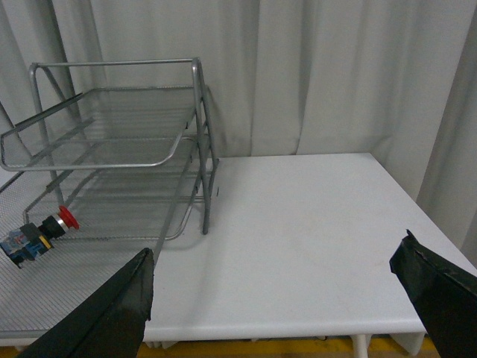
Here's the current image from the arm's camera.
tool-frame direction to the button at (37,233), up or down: down
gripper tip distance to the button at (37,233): 35.3 cm
